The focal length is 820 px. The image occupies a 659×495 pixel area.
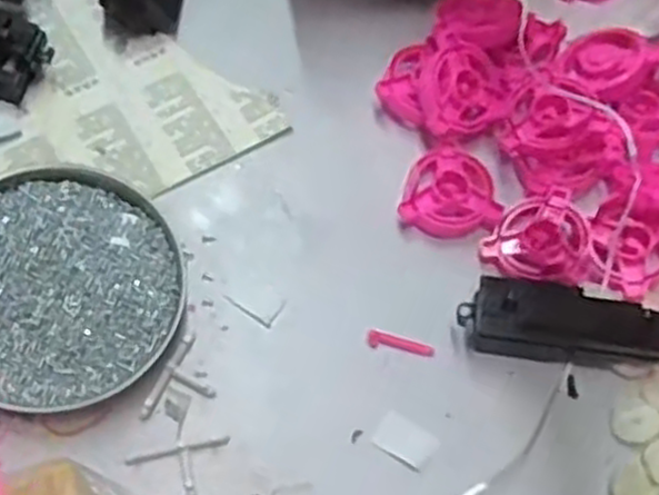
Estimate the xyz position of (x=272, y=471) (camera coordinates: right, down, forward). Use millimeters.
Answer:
(-29, 112, 399)

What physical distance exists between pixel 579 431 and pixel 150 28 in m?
0.334

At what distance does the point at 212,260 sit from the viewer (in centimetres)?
44.9

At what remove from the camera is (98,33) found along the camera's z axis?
0.509 meters

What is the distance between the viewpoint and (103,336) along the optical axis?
1.322ft

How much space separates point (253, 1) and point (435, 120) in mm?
145

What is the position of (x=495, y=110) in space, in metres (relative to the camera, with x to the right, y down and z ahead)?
(0.092, -0.075, 0.497)

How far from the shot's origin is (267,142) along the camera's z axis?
48.6 cm

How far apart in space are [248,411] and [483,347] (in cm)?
13.0

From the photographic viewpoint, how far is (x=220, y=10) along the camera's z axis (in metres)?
0.528

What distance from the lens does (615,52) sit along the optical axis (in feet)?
1.671

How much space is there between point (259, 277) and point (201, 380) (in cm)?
6.7

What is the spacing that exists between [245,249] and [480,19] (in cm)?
19.7

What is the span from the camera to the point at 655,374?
1.443 feet

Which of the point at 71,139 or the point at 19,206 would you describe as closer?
the point at 19,206

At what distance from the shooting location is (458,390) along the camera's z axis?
1.417 feet

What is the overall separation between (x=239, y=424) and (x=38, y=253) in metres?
0.140

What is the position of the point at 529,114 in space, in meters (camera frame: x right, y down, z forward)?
(0.108, -0.071, 0.485)

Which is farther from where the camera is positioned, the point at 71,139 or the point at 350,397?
the point at 71,139

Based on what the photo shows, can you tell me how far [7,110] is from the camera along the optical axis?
0.475 meters
